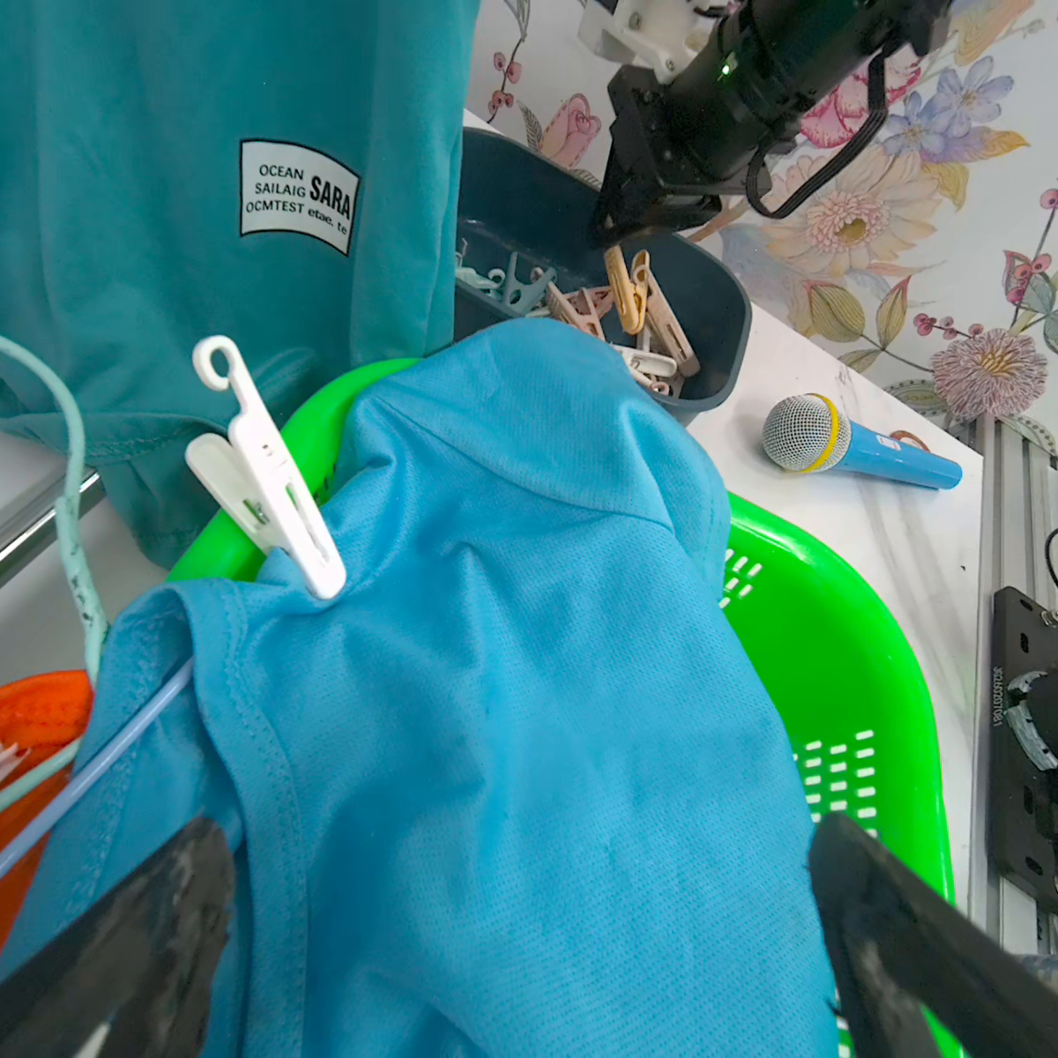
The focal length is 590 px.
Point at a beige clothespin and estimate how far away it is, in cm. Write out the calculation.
Location: (663, 321)
Edges: (633, 260), (688, 376)
Size in pixels = √((688 - 633)² + (376 - 260)²) = 128 px
Actual size ≈ 8.4 cm
Depth = focal length × actual size / size in pixels = 590 × 8.4 / 128 = 38.7 cm
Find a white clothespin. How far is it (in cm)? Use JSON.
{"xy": [245, 468], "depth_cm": 16.6}
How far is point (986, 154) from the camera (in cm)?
46.1
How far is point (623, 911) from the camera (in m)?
0.165
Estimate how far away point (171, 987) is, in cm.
8.2
